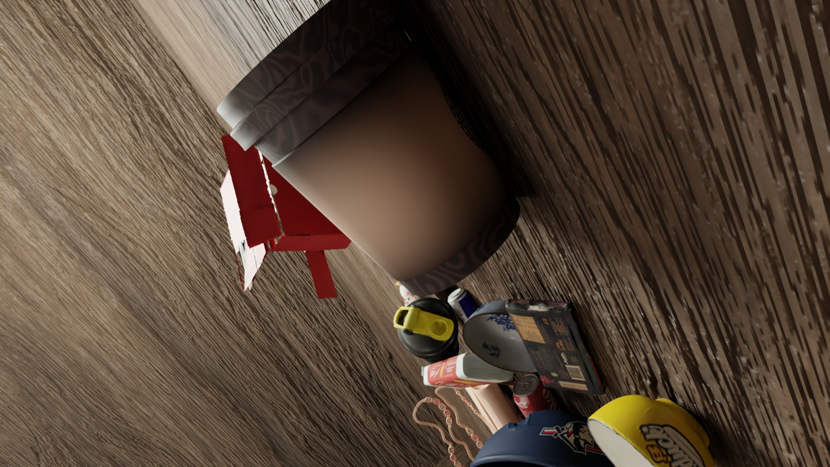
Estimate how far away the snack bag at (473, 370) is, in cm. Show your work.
Opposite edges: (423, 382), (513, 372)
Physical span across the view ≈ 13.9 cm
Span in pixels = √((513 - 423)² + (382 - 372)²) = 91 px
Focal length ≈ 600 px
Distance from the camera = focal length · physical span / span in pixels = 600 · 13.9 / 91 = 91.6 cm
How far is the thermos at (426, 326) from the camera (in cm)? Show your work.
Opposite edges: (393, 325), (458, 325)
Physical span across the view ≈ 10.8 cm
Span in pixels = 458 - 393 = 65 px
Distance from the camera = focal length · physical span / span in pixels = 600 · 10.8 / 65 = 99.7 cm
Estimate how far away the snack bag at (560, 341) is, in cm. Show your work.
Opposite edges: (507, 301), (603, 392)
Physical span across the view ≈ 14.5 cm
Span in pixels = √((603 - 507)² + (392 - 301)²) = 132 px
Distance from the camera = focal length · physical span / span in pixels = 600 · 14.5 / 132 = 65.9 cm
